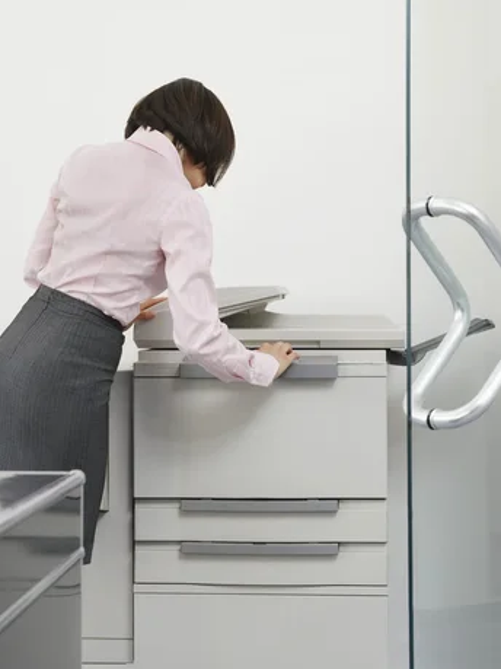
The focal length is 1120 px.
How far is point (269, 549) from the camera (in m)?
2.082
